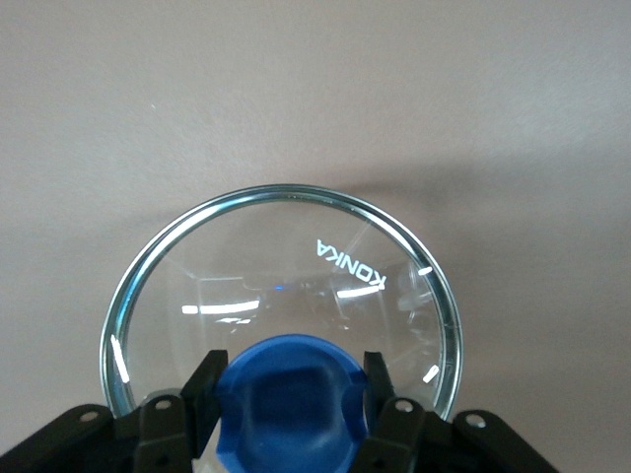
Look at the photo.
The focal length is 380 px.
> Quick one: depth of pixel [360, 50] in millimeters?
272 mm.
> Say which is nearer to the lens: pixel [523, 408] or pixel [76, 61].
Pixel [76, 61].
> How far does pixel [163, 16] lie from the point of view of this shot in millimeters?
266 mm.
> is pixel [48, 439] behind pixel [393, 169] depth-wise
No.
